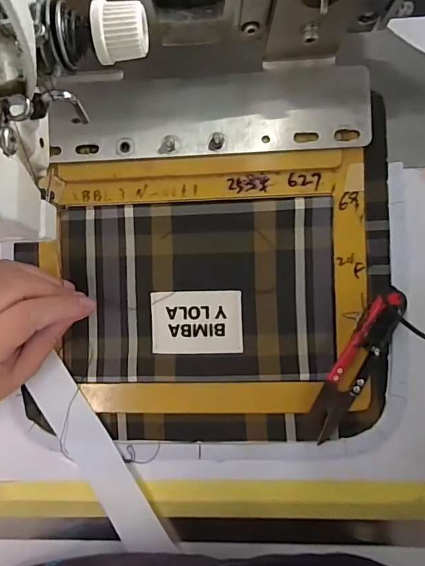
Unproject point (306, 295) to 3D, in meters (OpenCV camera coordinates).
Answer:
(0.061, 0.008, 0.280)

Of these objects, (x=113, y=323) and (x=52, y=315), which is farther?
(x=113, y=323)

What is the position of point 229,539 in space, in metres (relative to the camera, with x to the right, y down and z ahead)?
(0.011, 0.175, 0.294)

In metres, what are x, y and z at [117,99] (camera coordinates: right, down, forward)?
(-0.062, -0.120, 0.267)

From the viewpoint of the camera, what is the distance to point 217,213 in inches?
10.96

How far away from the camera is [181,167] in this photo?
0.27 metres

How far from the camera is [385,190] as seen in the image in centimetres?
28.1

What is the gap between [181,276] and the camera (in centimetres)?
28.3

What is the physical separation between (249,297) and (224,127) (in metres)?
0.11

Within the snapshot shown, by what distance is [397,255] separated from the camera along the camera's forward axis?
0.28 m

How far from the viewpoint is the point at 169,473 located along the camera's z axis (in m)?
0.28

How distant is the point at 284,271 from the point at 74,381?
0.519 ft

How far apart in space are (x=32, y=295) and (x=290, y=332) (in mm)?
163

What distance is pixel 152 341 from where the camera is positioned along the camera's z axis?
28.2 centimetres

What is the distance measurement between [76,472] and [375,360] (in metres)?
0.21

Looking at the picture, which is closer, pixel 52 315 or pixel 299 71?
pixel 52 315

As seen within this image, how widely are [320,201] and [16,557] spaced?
12.54 inches

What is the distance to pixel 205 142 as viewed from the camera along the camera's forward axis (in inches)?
10.52

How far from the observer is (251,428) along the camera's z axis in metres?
0.28

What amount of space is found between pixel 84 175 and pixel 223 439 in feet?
0.66
